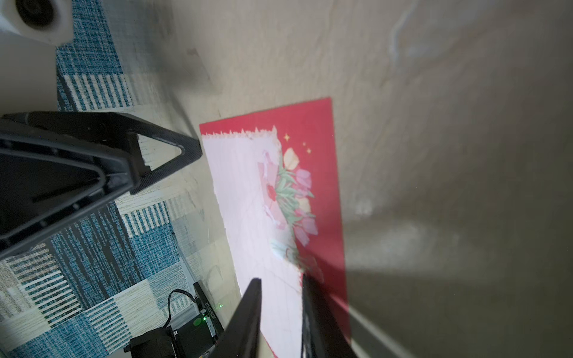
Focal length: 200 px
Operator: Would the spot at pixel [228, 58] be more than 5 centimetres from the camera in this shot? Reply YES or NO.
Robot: YES.
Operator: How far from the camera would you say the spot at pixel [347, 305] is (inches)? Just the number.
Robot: 3.2
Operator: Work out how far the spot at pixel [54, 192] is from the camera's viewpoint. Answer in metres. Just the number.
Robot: 0.108
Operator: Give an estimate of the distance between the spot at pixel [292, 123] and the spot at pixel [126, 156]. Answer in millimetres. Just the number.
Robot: 89
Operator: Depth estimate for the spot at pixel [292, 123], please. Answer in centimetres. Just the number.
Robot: 7.4
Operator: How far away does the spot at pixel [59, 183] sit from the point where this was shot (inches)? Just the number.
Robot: 4.3
